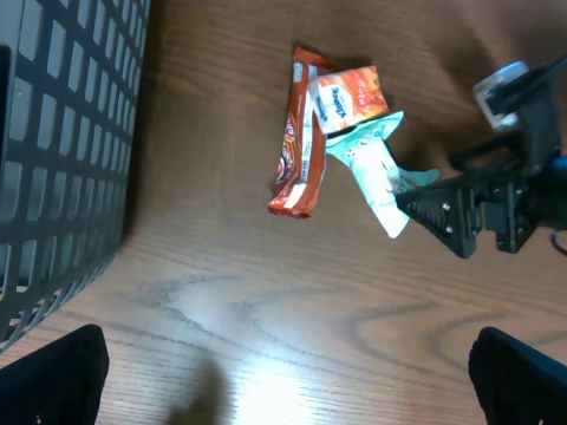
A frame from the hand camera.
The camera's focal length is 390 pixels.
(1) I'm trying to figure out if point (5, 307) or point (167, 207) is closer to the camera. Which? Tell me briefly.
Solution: Point (5, 307).
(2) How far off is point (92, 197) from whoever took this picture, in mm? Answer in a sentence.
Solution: I'd say 277 mm.
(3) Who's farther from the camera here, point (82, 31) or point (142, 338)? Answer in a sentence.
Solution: Point (142, 338) is farther.
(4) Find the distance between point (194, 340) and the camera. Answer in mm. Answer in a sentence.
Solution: It's about 402 mm away.
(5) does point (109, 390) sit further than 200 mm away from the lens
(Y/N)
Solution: Y
